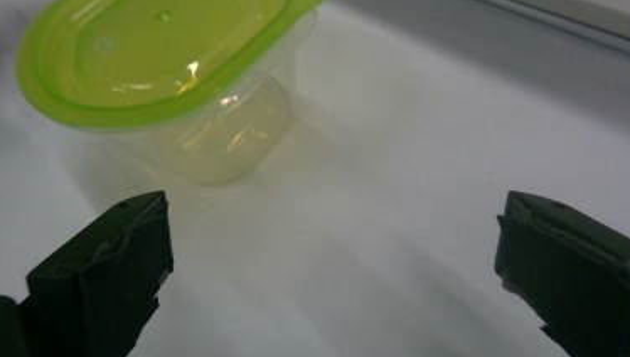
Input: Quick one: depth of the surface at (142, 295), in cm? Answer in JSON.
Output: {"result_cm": 7.3}
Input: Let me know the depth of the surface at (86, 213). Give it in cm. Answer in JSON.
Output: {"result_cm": 16.5}
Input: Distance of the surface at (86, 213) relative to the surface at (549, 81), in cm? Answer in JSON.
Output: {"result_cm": 21.8}
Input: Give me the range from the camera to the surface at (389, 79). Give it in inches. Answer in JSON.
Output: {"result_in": 7.1}
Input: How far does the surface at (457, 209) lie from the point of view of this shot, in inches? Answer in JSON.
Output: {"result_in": 5.6}
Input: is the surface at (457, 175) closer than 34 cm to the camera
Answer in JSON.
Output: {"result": true}
